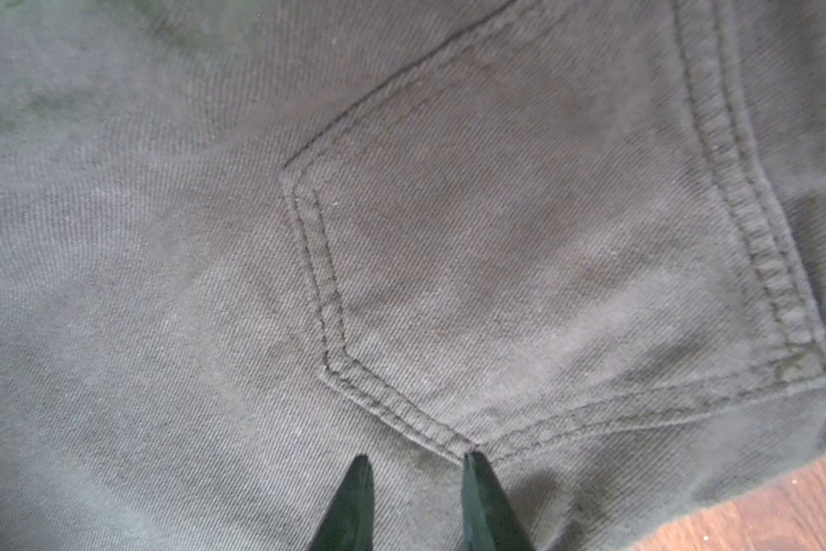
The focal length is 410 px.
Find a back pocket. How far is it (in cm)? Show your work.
Pixel: (557, 277)
Edge pixels: (304, 256), (750, 132)
Size in pixels = sqrt((750 - 304)^2 + (256 - 132)^2) = 463 px
Physical size: about 12.7 cm
Distance from the camera = focal length * physical size / size in pixels = 410 * 12.7 / 463 = 11.2 cm
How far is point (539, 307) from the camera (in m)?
0.123
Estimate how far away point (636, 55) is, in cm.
10.4
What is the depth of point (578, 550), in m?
0.139
